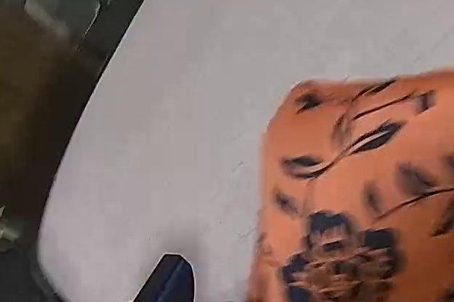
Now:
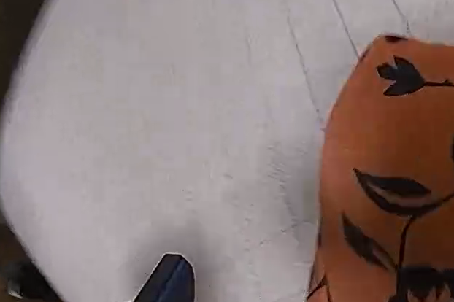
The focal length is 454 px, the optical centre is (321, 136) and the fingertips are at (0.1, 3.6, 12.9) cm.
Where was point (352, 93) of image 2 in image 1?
[282, 121]
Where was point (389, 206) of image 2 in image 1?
[296, 175]
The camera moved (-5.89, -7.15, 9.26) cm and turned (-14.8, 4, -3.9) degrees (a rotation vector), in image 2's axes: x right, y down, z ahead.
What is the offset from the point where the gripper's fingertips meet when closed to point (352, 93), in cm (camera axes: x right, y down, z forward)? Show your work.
Match in image 1: (282, 121)
Lens distortion: small
Without the rotation = (282, 121) rotated by (14.8, -4, 3.9) degrees = (253, -5)
Disparity in x = 253 - 352 = -99 px
Pixels from centre = 253 - 321 = -68 px
Depth = (focal length × move right - pixels from centre × move ahead) / disparity = (454 × (-5.89) - (-68) × 9.26) / (-99) = (-2674.06 - (-629.68)) / (-99) = -2044.38 / (-99) = 20.7 cm
Right of the camera = (x - centre x) × depth / focal length = (352 - 321) × 20.7 / 454 = 1.4 cm
Down from the camera = (y - centre y) × depth / focal length = (93 - 136) × 20.7 / 454 = -2.0 cm
From the fingertips = (right, down, depth) - fingertips = (1.4, -2.0, 20.7) - (0.1, 3.6, 12.9) = (1.3, -5.6, 7.8) cm
If I closed now, would that point be between the fingertips? no
